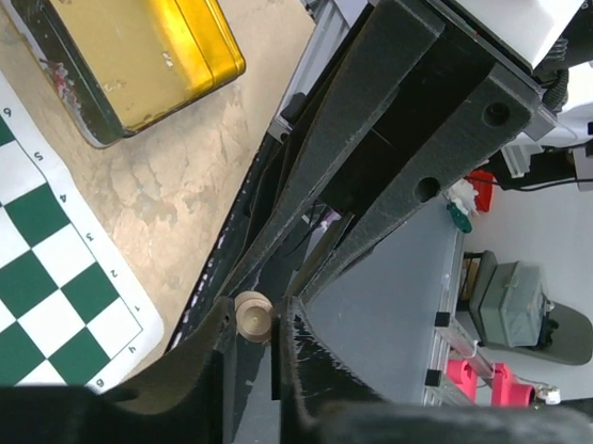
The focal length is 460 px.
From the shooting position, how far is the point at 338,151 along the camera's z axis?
16.3cm

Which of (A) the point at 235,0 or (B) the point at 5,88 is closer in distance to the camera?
(B) the point at 5,88

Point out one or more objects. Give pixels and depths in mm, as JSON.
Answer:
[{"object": "closed gold tin", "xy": [138, 44], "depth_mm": 427}]

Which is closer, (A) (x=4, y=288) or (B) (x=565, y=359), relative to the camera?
(A) (x=4, y=288)

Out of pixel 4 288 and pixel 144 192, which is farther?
pixel 144 192

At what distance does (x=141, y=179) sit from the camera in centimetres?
41.7

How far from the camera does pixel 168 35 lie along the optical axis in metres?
0.46

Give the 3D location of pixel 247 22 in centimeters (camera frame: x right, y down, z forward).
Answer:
(-6.0, -24.1, 55.6)

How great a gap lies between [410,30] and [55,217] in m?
0.31

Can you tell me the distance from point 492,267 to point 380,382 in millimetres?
1992

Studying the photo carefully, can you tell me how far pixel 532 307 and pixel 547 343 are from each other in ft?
0.76

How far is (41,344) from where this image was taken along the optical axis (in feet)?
1.09

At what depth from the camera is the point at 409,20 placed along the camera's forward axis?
0.15 metres

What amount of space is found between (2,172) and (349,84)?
0.28m

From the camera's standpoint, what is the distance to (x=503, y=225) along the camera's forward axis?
283.2 centimetres

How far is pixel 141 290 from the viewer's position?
15.86 inches

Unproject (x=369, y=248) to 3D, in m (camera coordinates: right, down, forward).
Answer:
(0.028, 0.010, 0.176)

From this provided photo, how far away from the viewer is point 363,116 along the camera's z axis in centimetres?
16.0
